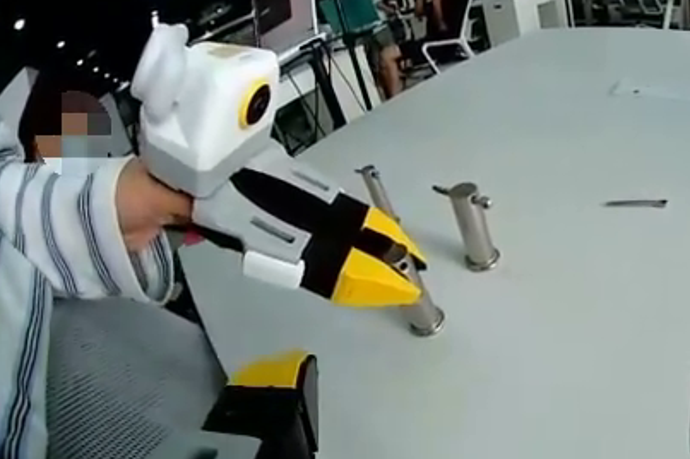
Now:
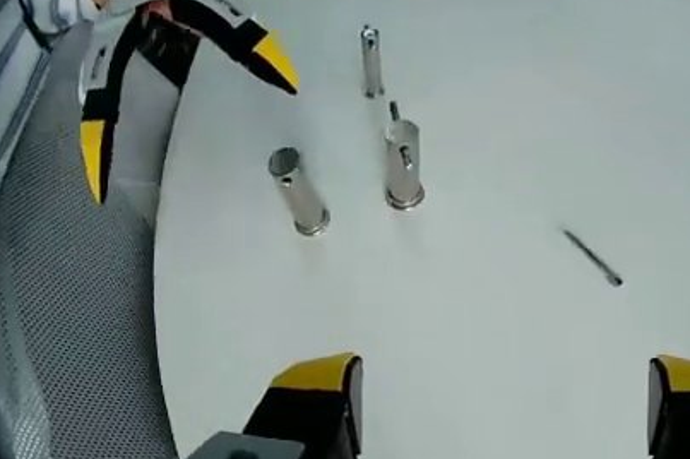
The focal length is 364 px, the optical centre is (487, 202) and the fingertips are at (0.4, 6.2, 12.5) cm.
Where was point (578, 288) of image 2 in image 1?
[648, 227]
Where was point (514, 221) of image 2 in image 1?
[572, 221]
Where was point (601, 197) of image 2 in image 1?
[608, 174]
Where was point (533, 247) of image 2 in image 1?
[598, 224]
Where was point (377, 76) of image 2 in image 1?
[388, 202]
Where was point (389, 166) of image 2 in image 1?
[463, 235]
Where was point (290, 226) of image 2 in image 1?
[411, 337]
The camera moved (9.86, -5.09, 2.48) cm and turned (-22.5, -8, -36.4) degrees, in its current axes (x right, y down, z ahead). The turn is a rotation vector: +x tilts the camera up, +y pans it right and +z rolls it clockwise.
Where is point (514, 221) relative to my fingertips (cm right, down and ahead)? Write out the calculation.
Match in image 1: (572, 221)
Lens distortion: small
Without the rotation = (572, 221) rotated by (22.5, 8, 36.4) degrees = (644, 150)
Parallax in x = 644 - 514 = 130 px
Pixels from centre = 644 - 487 = 157 px
Depth = (focal length * move right - pixels from centre * move ahead) / parallax = (364 * 9.86 - 157 * 2.48) / 130 = (3589.04 - 389.36) / 130 = 3199.68 / 130 = 24.6 cm
Right of the camera = (x - centre x) * depth / focal length = (514 - 487) * 24.6 / 364 = 1.8 cm
Down from the camera = (y - centre y) * depth / focal length = (221 - 202) * 24.6 / 364 = 1.3 cm
From the fingertips = (right, down, depth) - fingertips = (1.8, 1.3, 24.6) - (0.4, 6.2, 12.5) = (1.4, -4.9, 12.1) cm
Would the fingertips close on that exact spot? no
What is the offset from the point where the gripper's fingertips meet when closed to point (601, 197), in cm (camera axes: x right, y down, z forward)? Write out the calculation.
Match in image 1: (608, 174)
Lens distortion: small
Without the rotation = (608, 174) rotated by (22.5, 8, 36.4) degrees = (715, 132)
Parallax in x = 715 - 601 = 114 px
Pixels from centre = 715 - 487 = 228 px
Depth = (focal length * move right - pixels from centre * move ahead) / parallax = (364 * 9.86 - 228 * 2.48) / 114 = (3589.04 - 565.44) / 114 = 3023.6 / 114 = 26.5 cm
Right of the camera ~ 8.6 cm
Down from the camera ~ -0.3 cm
From the fingertips = (right, down, depth) - fingertips = (8.6, -0.3, 26.5) - (0.4, 6.2, 12.5) = (8.2, -6.5, 14.0) cm
Would the fingertips close on that exact spot? no
